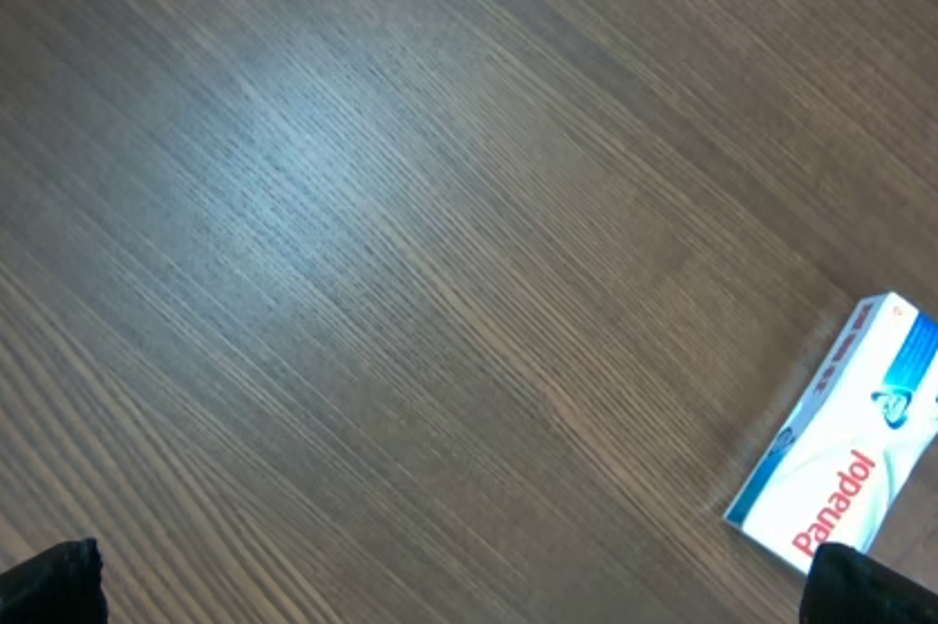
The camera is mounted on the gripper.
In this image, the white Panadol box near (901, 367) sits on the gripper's right.
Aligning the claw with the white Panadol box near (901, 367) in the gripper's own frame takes 0.185 m to the right and 0.077 m down.
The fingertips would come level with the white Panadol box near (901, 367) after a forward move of 0.191 m.
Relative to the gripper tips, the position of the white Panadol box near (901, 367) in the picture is higher.
